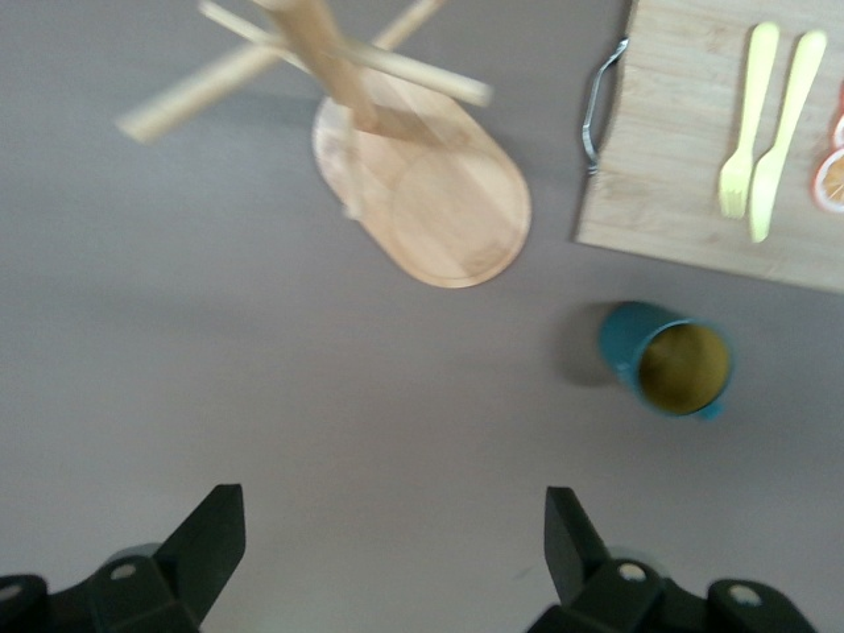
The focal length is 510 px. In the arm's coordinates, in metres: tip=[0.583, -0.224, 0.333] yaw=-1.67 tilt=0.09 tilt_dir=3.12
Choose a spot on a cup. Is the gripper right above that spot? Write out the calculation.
Cup: at (673, 356)
Where the gripper would land: (413, 325)
Gap right in the picture ≈ 0.248 m
Gap up in the picture ≈ -0.032 m
Picture right, in the arm's axes = (cos(yaw), sin(yaw)) = (cos(-1.67), sin(-1.67)) = (-0.099, -0.995)
Picture up, in the arm's axes = (-sin(yaw), cos(yaw)) = (0.995, -0.099)
Move = gap right × picture right + gap up × picture up = 0.248 × (-0.099, -0.995) + (-0.032) × (0.995, -0.099) = (-0.056, -0.244) m
Target = tip + move = (0.583, -0.224) + (-0.056, -0.244) = (0.527, -0.468) m
Distance to move = √((-0.056)² + (-0.244)²) = 0.250 m
Lined up (within 0.02 m)? 0.250 ≥ 0.02, so no
